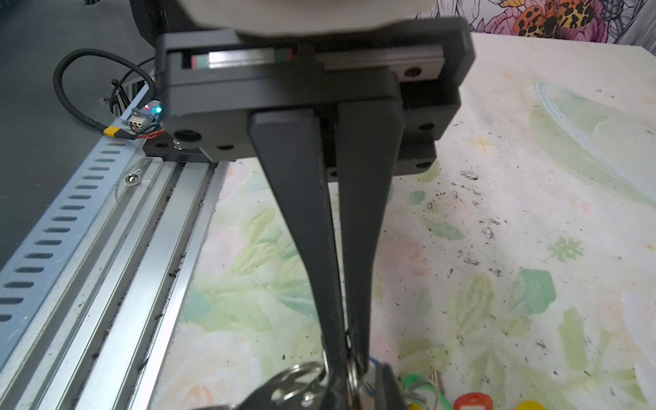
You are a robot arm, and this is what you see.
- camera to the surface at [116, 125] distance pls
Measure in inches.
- 13.8 inches.
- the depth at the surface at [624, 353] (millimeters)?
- 201 millimeters.
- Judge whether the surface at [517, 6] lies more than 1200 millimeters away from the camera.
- No.
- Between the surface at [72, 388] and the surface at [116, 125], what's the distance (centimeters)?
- 24.1 centimeters.
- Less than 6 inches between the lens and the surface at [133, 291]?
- No.
